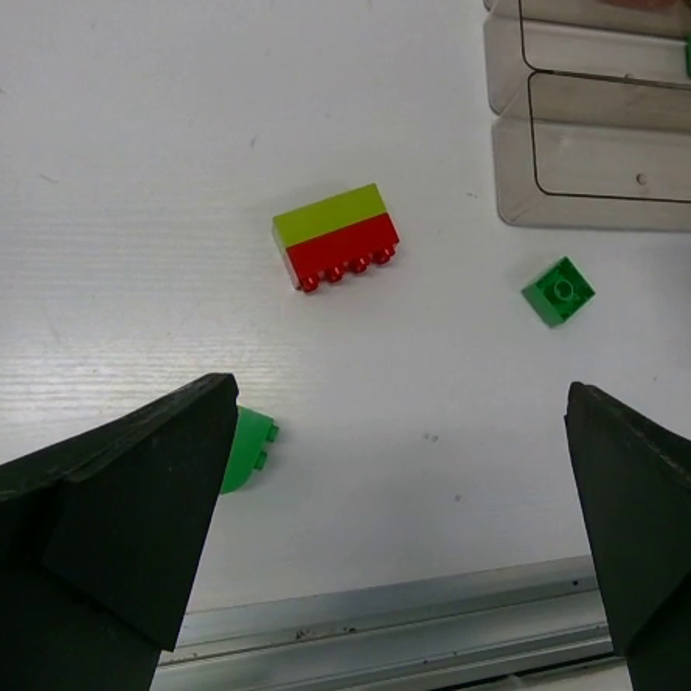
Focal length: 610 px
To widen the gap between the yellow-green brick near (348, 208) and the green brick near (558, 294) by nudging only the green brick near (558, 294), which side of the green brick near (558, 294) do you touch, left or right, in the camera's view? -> Left.
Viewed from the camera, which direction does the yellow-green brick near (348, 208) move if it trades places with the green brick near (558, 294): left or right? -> Right.
